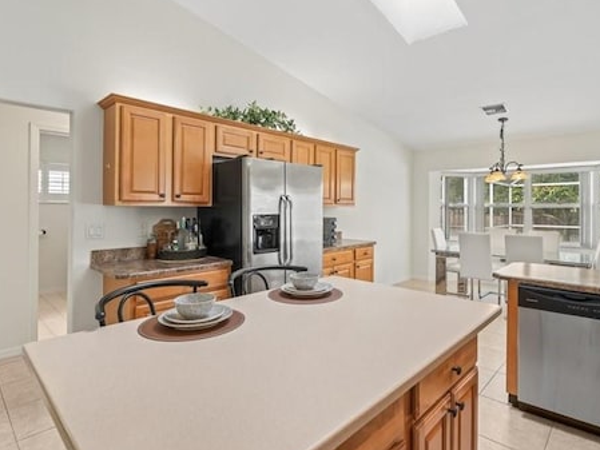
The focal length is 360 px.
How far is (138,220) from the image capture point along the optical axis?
3.32 metres

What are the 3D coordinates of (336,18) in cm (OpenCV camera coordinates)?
(34, -191, 322)

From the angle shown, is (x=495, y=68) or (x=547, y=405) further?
(x=495, y=68)

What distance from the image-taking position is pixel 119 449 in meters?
0.64

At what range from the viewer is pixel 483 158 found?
5460 mm

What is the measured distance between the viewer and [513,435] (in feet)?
6.70

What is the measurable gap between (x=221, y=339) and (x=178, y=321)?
0.64 feet

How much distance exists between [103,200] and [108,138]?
517 mm

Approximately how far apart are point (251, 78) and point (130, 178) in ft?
6.11

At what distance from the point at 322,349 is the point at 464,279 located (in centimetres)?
468

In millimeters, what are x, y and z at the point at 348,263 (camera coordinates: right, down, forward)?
(609, 470, 4382)

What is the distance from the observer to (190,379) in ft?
2.89

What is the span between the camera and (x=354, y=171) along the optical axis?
485 centimetres

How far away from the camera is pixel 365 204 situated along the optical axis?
5.42 m

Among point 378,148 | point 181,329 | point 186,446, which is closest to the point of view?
point 186,446

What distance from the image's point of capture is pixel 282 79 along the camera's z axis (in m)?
4.32

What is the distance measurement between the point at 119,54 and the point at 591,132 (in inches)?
223

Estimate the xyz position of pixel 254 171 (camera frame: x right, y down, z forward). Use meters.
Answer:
(-0.37, -0.46, 3.09)

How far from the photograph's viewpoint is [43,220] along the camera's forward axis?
5643mm

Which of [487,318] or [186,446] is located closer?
[186,446]

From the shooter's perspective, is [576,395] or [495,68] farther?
[495,68]

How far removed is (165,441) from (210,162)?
2.88 m

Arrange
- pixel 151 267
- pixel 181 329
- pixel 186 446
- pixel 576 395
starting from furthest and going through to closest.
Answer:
1. pixel 151 267
2. pixel 576 395
3. pixel 181 329
4. pixel 186 446
